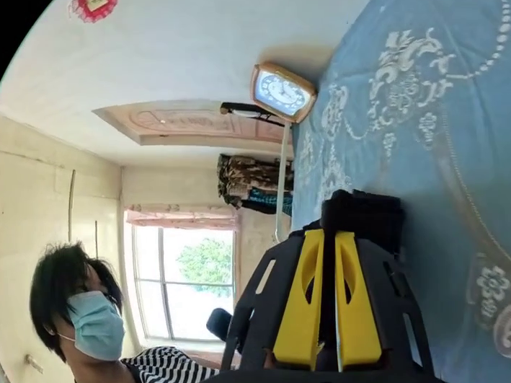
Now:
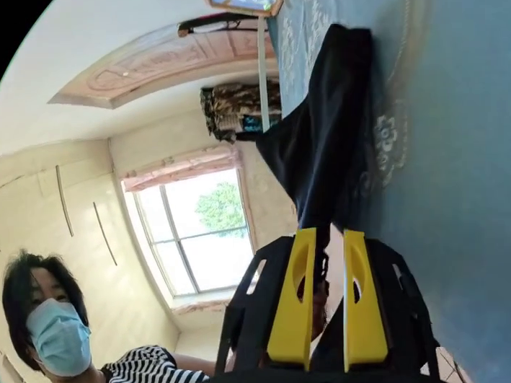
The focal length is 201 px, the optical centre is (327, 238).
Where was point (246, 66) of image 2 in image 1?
[262, 146]
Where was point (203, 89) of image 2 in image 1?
[222, 154]
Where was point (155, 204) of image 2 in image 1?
[150, 243]
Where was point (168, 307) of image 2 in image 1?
[139, 345]
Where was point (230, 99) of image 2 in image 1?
[244, 171]
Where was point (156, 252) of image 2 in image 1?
[139, 288]
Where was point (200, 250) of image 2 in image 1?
[178, 298]
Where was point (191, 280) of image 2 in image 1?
[167, 324]
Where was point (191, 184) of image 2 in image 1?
[189, 234]
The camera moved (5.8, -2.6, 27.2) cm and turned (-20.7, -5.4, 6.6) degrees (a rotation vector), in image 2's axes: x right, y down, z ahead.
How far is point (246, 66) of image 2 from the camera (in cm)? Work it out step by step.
Same point in image 1: (262, 146)
Lens distortion: too large to triangulate
Depth by eye ≈ 143.4 cm
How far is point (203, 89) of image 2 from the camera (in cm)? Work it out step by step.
Same point in image 1: (222, 154)
Lens distortion: too large to triangulate
Depth by eye ≈ 160.5 cm
